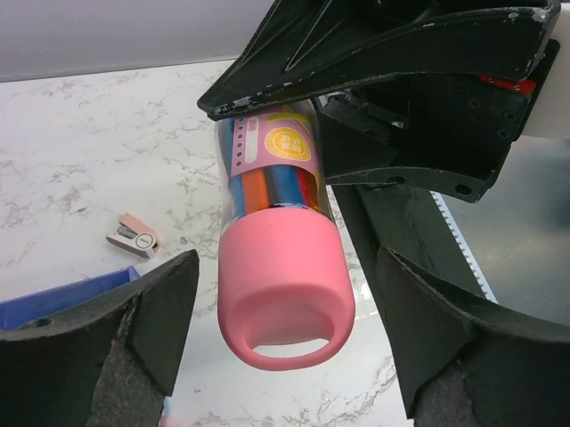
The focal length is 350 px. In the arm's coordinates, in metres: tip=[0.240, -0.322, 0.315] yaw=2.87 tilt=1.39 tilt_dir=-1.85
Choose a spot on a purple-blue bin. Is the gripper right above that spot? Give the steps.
Purple-blue bin: pixel (30, 307)
Where the gripper would land: (286, 258)
Gap right in the image ≈ -0.270 m
Gap up in the image ≈ 0.039 m, after correcting for the viewing angle (in raw pixels, the point is below the landing spot)
Image right, in the arm's axes = (cos(yaw), sin(yaw)) = (cos(2.87), sin(2.87)) = (-0.963, 0.268)
Image up, in the arm's axes = (-sin(yaw), cos(yaw)) = (-0.268, -0.963)
Move = gap right × image right + gap up × image up = -0.270 × (-0.963, 0.268) + 0.039 × (-0.268, -0.963) = (0.250, -0.110) m
New position = tip + move = (0.240, -0.322) + (0.250, -0.110) = (0.490, -0.432) m
Distance to move = √(0.250² + (-0.110)²) = 0.273 m
Lined up (within 0.02 m)? 0.273 ≥ 0.02, so no
